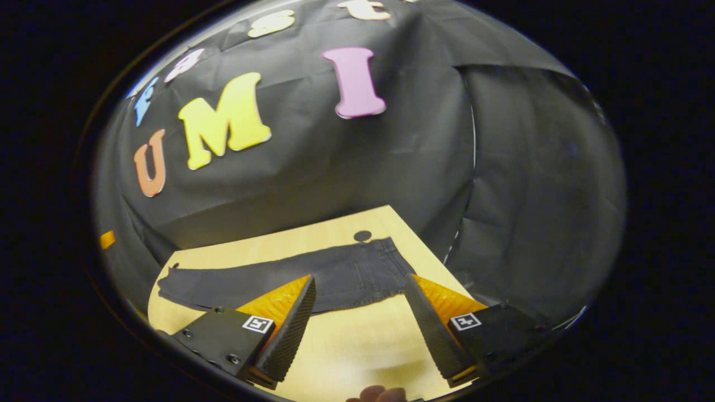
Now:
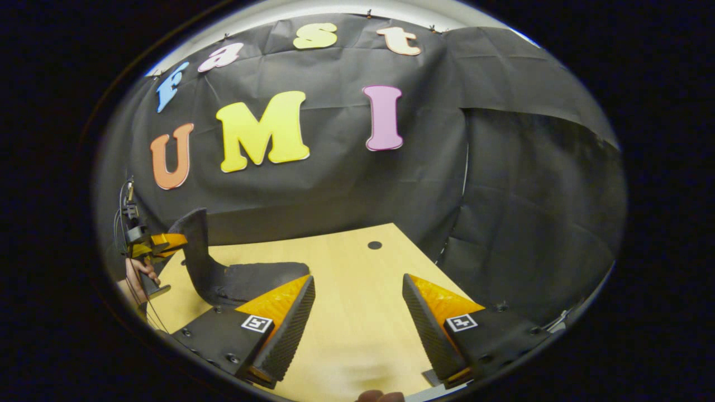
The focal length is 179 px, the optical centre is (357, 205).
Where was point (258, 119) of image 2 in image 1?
[215, 109]
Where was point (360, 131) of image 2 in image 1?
[326, 99]
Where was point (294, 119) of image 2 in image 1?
[250, 100]
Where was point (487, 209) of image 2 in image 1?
[506, 182]
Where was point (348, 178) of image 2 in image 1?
[321, 156]
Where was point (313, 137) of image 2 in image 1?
[273, 115]
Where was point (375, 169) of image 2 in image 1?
[356, 141]
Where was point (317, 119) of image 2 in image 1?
[276, 95]
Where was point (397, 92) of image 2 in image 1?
[368, 53]
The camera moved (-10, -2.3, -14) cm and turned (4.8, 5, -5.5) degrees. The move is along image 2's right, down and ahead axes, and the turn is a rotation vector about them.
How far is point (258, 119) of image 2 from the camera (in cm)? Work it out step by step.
Same point in image 1: (215, 109)
Lens distortion: too large to triangulate
Estimated depth: about 47.7 cm
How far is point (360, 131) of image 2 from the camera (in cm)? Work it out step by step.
Same point in image 1: (326, 99)
Lens distortion: too large to triangulate
Estimated depth: about 57.4 cm
